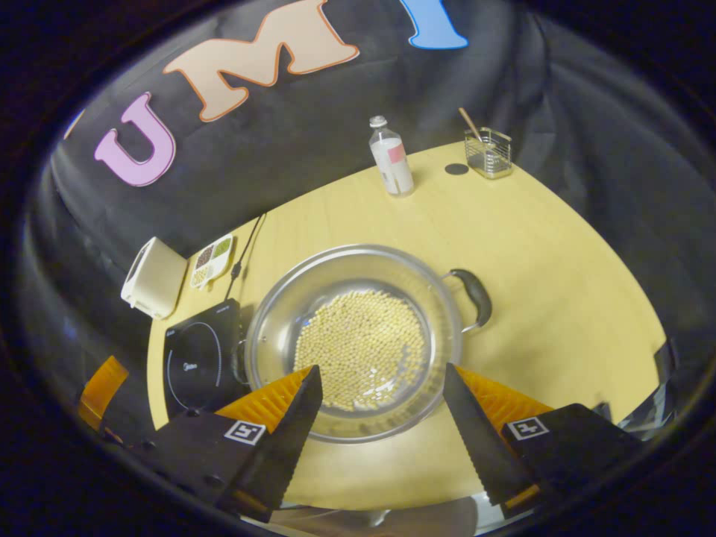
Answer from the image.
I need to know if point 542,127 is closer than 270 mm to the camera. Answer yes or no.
No.
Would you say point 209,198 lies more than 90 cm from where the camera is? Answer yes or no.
No.
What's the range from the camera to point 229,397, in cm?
27.5 cm.
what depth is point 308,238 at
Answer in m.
0.510 m.
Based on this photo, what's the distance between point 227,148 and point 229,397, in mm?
580 mm.
